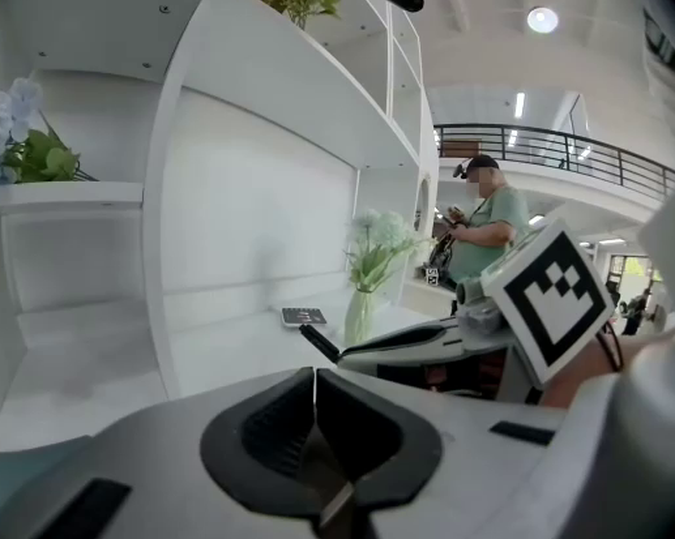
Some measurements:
**Which has the larger depth value, the spot at (485, 312) or the person located at (486, 219)?**
the person located at (486, 219)

**Find the depth of the spot at (291, 223).**
22.0 in

**Depth reading at the spot at (294, 253)?**
23.3 in

**Say which is more distant from the camera: the spot at (242, 174) or the spot at (273, 411).**
the spot at (242, 174)

